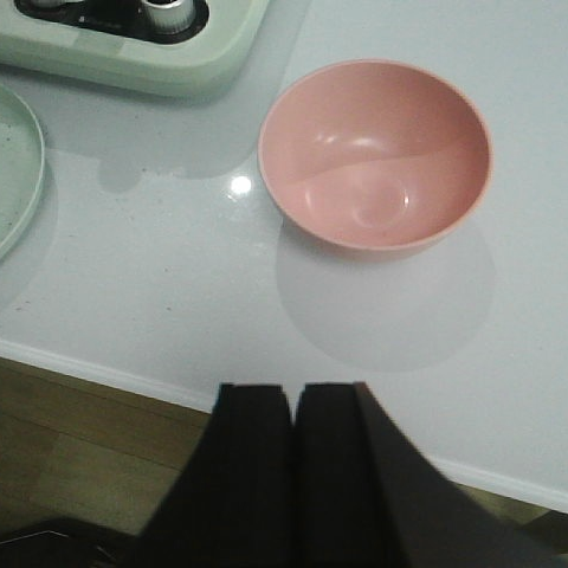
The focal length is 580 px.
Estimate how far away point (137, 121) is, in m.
0.421
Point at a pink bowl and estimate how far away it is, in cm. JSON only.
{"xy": [374, 154], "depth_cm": 38.7}
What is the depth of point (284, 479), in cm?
8.4
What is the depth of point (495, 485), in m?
0.309
